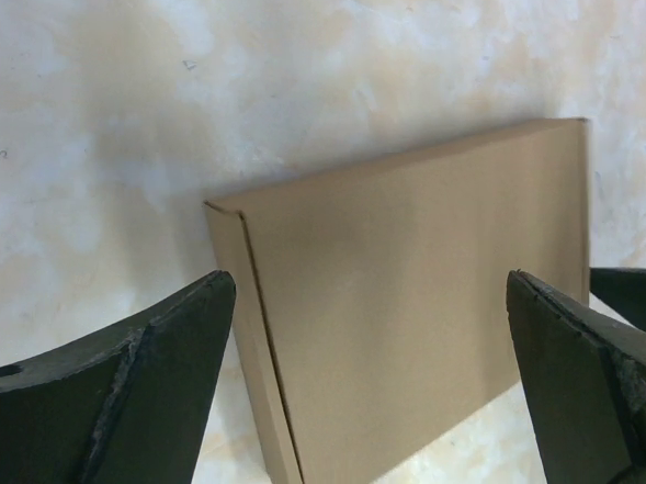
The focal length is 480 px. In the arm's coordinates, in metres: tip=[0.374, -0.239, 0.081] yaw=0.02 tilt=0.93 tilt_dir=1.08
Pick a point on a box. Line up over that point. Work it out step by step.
Box: pixel (369, 250)
Where the gripper would land: (326, 269)
Offset right in the picture: about 0.018 m
Offset up in the picture: about 0.006 m
Picture right, in the arm's axes = (cos(yaw), sin(yaw)) = (cos(0.02), sin(0.02)) = (1.000, 0.020)
Picture up, in the arm's axes = (-sin(yaw), cos(yaw)) = (-0.020, 1.000)
Move = offset right * picture right + offset up * picture up = 0.018 * (1.000, 0.020) + 0.006 * (-0.020, 1.000) = (0.018, 0.006) m
Target = tip + move = (0.374, -0.239) + (0.018, 0.006) = (0.392, -0.233) m
Distance to move = sqrt(0.018^2 + 0.006^2) = 0.019 m
Already lined up (within 0.02 m)? 0.019 < 0.02, so yes
